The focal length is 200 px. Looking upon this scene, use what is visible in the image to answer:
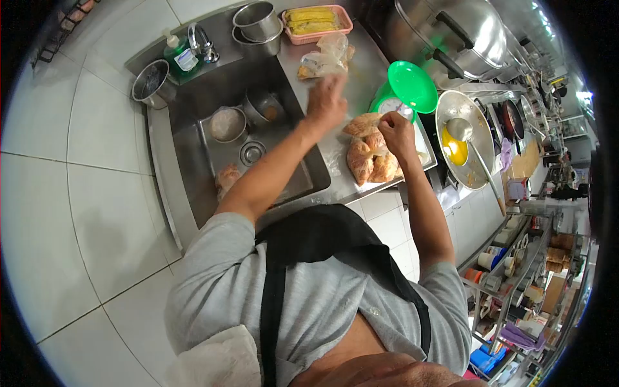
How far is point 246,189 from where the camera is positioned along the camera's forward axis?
0.347 meters

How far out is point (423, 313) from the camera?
0.601ft

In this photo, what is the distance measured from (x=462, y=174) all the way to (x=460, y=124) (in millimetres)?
206

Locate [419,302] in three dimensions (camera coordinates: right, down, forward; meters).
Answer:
(0.157, 0.143, 0.201)

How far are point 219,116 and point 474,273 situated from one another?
2.168m

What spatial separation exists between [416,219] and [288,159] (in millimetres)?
294

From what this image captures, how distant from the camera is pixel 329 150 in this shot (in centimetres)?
54.4

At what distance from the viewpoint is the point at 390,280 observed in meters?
0.233

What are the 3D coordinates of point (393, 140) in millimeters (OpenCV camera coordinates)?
(184, -108, 353)

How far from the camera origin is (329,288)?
19.2cm

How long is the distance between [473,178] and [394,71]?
574 mm

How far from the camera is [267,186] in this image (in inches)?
14.69

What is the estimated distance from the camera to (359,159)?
0.506 meters

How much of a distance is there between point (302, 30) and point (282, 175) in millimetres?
476

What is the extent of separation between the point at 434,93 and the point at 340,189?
408mm

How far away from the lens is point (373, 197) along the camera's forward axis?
143.1 centimetres

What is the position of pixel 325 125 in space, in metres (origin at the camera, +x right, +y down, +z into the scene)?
(0.050, -0.142, 0.388)

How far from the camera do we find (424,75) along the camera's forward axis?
41.4cm
